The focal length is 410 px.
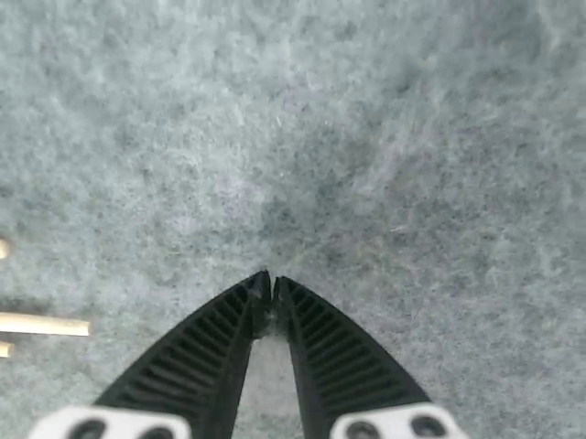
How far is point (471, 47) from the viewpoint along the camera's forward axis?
112 mm

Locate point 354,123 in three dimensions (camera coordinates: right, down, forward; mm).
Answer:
(15, -28, 118)

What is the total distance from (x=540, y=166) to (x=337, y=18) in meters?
0.07

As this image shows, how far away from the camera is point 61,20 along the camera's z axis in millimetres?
110

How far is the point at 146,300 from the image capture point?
0.13 meters

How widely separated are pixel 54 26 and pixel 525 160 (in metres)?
0.14

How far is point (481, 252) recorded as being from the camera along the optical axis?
12.7 cm

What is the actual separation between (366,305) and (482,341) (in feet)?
0.13

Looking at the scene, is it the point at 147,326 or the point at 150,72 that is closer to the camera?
the point at 150,72

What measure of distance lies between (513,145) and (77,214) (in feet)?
0.42

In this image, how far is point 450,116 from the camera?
116 mm

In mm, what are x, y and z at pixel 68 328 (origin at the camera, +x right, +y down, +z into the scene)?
(-76, 35, 133)

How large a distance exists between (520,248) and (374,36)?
7.7 cm

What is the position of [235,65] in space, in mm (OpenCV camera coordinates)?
(-19, -43, 114)

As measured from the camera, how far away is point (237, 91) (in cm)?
11.6

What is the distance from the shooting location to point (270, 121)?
11.8cm

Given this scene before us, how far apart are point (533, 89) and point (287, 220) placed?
78 millimetres

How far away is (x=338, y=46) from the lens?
11.3cm

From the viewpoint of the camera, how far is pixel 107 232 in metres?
0.13
